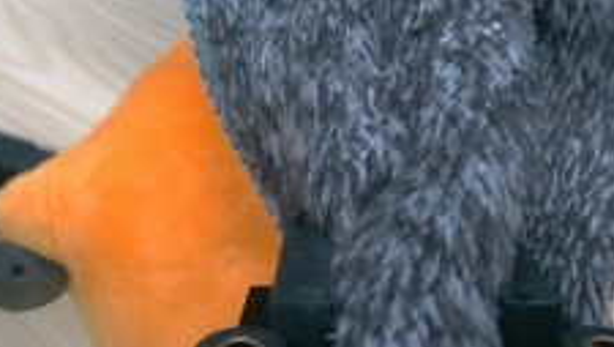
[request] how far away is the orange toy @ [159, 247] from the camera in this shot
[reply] 4 in.
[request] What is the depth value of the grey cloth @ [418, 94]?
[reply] 4 in.
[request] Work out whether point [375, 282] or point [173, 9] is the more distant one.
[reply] Point [173, 9].
